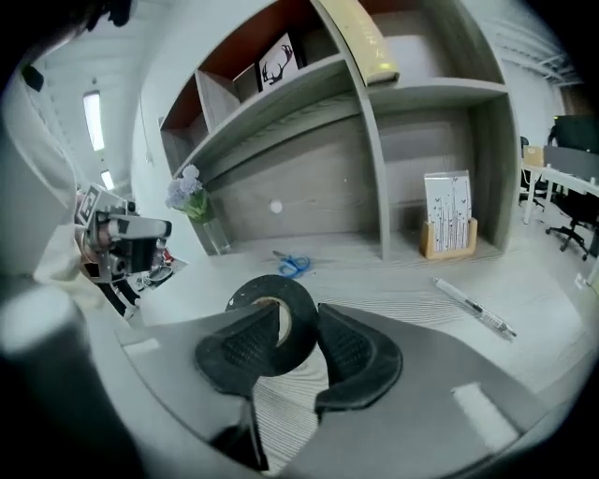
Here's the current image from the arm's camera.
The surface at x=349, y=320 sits 7.6 centimeters from the camera.
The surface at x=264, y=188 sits 43.4 centimeters from the camera.
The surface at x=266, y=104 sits 20.8 centimeters from the camera.
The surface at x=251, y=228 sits 54.0 centimeters from the camera.
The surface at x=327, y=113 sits 25.1 centimeters from the camera.
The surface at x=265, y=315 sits 8.8 centimeters from the camera.
